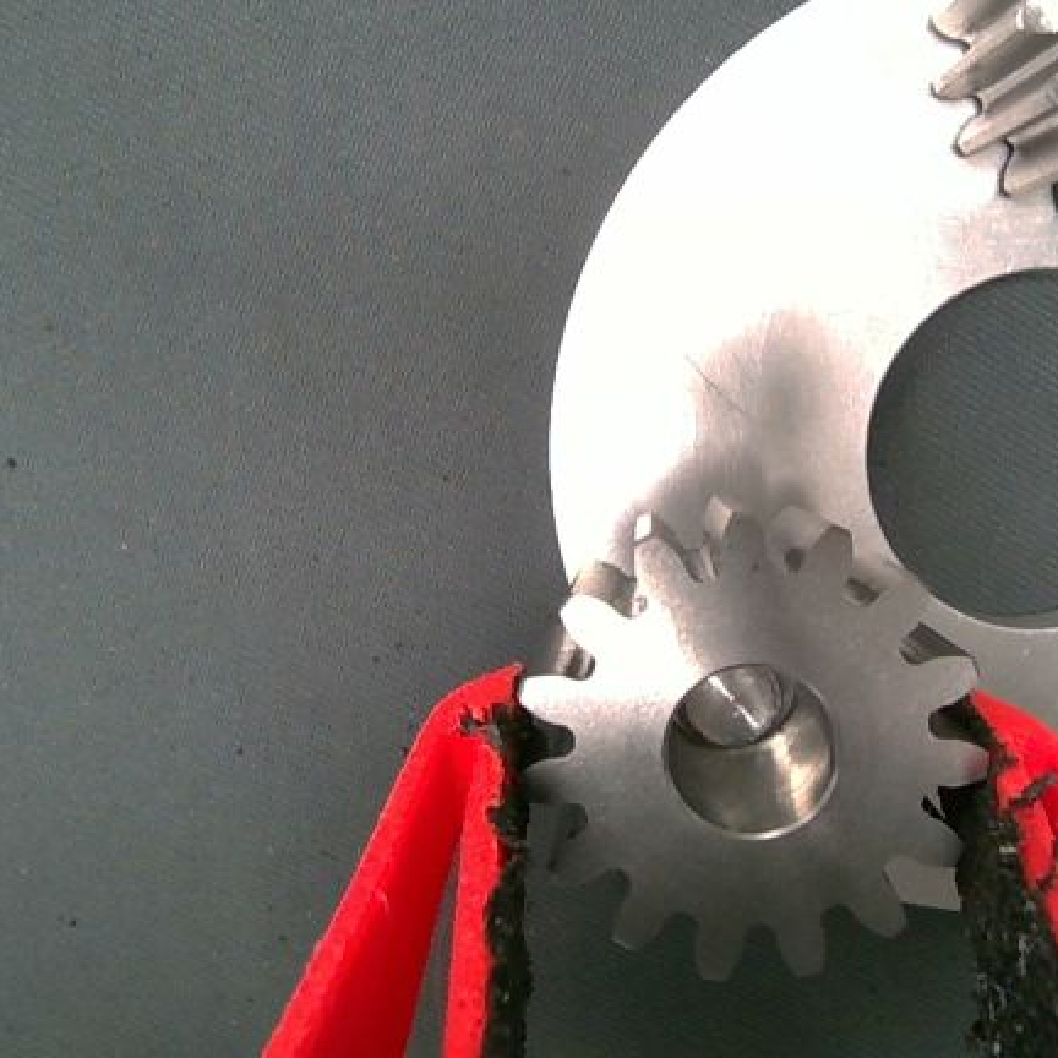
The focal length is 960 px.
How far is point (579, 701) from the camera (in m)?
0.083
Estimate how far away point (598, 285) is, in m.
0.130
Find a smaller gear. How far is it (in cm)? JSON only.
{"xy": [755, 753], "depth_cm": 9.3}
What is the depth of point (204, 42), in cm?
13.0
